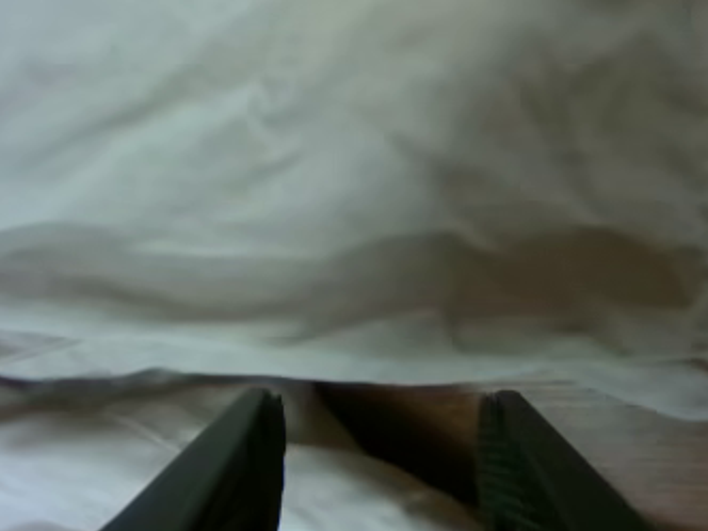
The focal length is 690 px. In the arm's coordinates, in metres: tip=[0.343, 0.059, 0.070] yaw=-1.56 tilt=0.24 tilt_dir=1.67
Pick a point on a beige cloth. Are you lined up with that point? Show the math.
Beige cloth: at (338, 86)
Going straight down, the gripper lands at: (458, 182)
Error right in the picture ~ -0.029 m
Error up in the picture ~ 0.021 m
Picture right, in the arm's axes = (cos(yaw), sin(yaw)) = (cos(-1.56), sin(-1.56)) = (0.011, -1.000)
Picture up, in the arm's axes = (-sin(yaw), cos(yaw)) = (1.000, 0.011)
Move = error right * picture right + error up * picture up = -0.029 * (0.011, -1.000) + 0.021 * (1.000, 0.011) = (0.021, 0.029) m
Goal = tip + move = (0.343, 0.059) + (0.021, 0.029) = (0.364, 0.088) m
Length of the move = sqrt(0.021**2 + 0.029**2) = 0.036 m
Lined up (within 0.02 m)? 0.036 >= 0.02, so no
